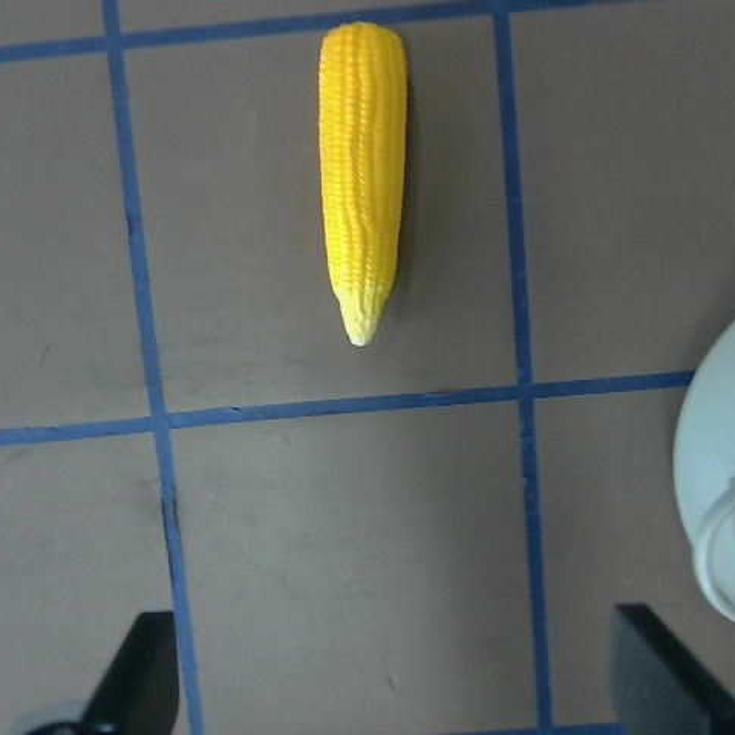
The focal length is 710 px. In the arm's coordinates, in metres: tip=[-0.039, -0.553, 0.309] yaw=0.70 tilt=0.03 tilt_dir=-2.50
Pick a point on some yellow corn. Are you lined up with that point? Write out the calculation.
Yellow corn: pixel (363, 57)
Spot straight below the gripper: (365, 409)
Offset right in the picture: about -0.001 m
Offset up in the picture: about 0.206 m
Picture right, in the arm's axes = (cos(yaw), sin(yaw)) = (cos(0.70), sin(0.70)) = (0.765, 0.644)
Picture up, in the arm's axes = (-sin(yaw), cos(yaw)) = (-0.644, 0.765)
Move = offset right * picture right + offset up * picture up = -0.001 * (0.765, 0.644) + 0.206 * (-0.644, 0.765) = (-0.133, 0.157) m
Goal = tip + move = (-0.039, -0.553) + (-0.133, 0.157) = (-0.172, -0.396) m
Length of the move = sqrt((-0.133)^2 + 0.157^2) = 0.206 m
Lined up (within 0.02 m)? 0.206 >= 0.02, so no
